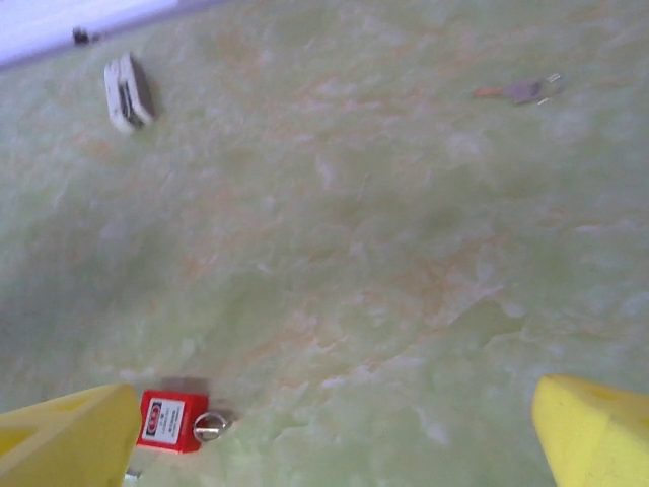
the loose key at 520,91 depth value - 32.4cm
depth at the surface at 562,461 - 8.3cm
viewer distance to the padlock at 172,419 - 27.8cm
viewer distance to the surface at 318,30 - 42.3cm
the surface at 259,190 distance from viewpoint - 36.1cm
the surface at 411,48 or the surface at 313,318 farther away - the surface at 411,48
